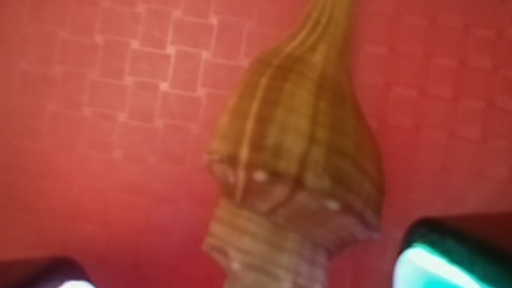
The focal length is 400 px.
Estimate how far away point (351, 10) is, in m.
0.08
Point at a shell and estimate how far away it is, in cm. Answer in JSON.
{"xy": [296, 160], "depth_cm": 5.8}
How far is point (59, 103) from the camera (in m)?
0.09
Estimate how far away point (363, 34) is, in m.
0.09
